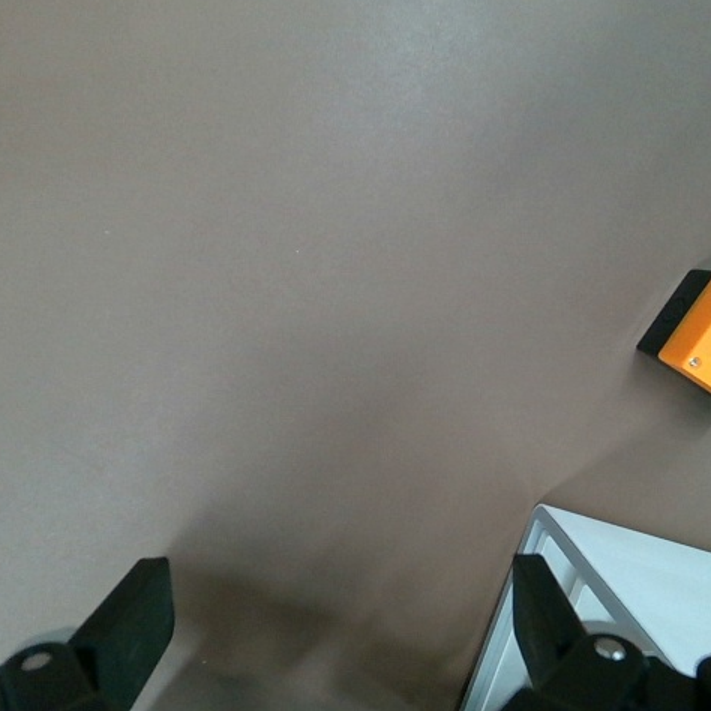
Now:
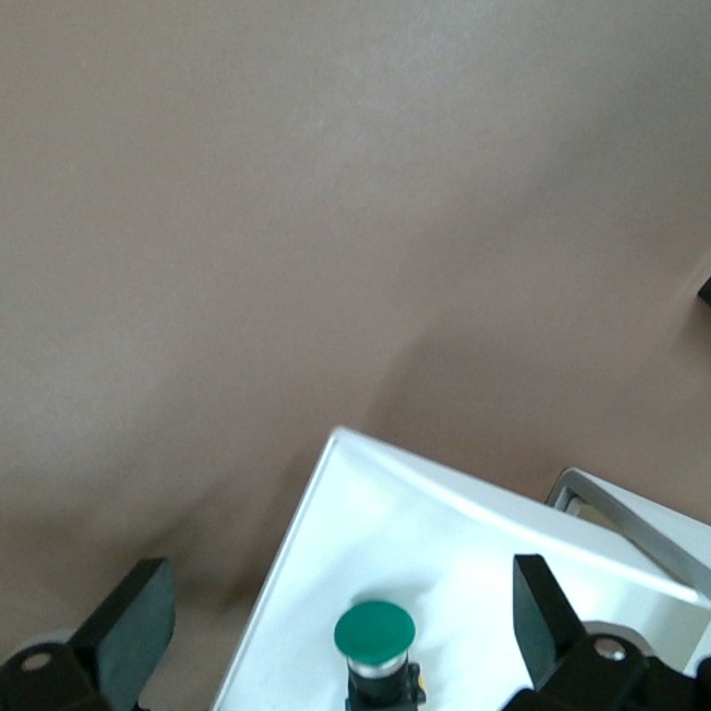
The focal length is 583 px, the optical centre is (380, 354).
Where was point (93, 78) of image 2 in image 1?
[117, 242]
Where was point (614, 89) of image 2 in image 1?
[541, 188]
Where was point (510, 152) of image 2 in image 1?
[458, 252]
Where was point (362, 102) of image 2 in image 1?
[329, 230]
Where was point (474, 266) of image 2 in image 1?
[439, 348]
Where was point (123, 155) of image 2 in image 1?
[146, 297]
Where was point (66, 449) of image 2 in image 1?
[131, 526]
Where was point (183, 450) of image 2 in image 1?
[221, 518]
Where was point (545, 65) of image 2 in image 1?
[479, 178]
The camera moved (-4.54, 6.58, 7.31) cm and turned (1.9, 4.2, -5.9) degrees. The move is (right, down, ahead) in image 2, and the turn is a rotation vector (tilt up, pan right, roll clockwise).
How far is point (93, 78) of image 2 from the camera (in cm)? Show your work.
In image 1: (117, 242)
Lens distortion: small
With the camera's turn undone = (117, 242) rotated by (-1.9, -4.2, 5.9) degrees = (78, 229)
Parallax in y = 229 - 78 = 151 px
Pixels from centre = 229 - 354 = -125 px
Depth = (focal length · move down - pixels from centre · move ahead) / parallax = (583 · 6.58 - (-125) · 7.31) / 151 = (3836.14 - (-913.75)) / 151 = 4749.89 / 151 = 31.5 cm
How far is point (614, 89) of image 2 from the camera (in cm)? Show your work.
In image 1: (541, 188)
Lens distortion: small
With the camera's turn undone = (541, 188) rotated by (-1.9, -4.2, 5.9) degrees = (509, 226)
Parallax in y = 226 - 89 = 137 px
Pixels from centre = 226 - 354 = -128 px
Depth = (focal length · move down - pixels from centre · move ahead) / parallax = (583 · 6.58 - (-128) · 7.31) / 137 = (3836.14 - (-935.68)) / 137 = 4771.82 / 137 = 34.8 cm
